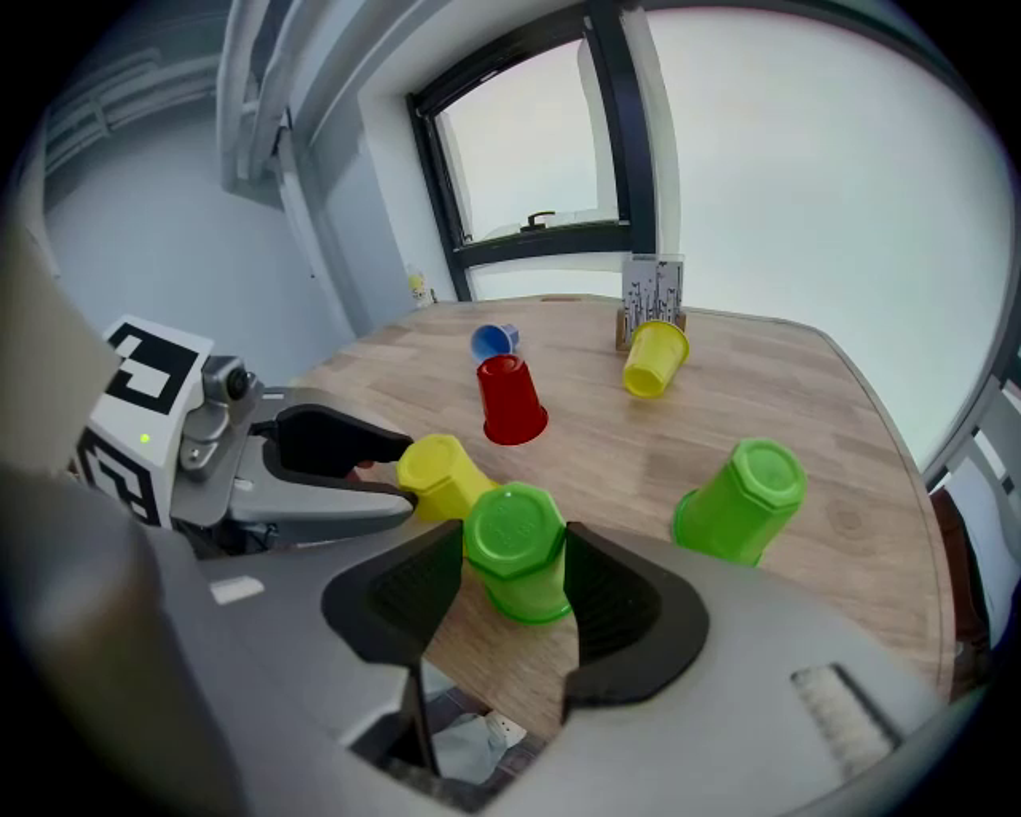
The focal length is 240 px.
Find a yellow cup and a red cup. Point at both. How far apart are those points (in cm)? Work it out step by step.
Yellow cup: at (661, 347), depth ≈ 24.3 cm
Red cup: at (516, 415), depth ≈ 23.5 cm
Difference across the image ≈ 18.0 cm
Depth difference = 24.3 - 23.5 = 0.8 cm
Distance = √(difference across the image² + depth difference²) = √(18.0² + 0.8²) = 18.0 cm
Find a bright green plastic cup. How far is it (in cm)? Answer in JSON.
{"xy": [728, 520], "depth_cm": 9.9}
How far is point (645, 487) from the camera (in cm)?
17.9
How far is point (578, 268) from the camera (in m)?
0.849
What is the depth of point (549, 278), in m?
0.944
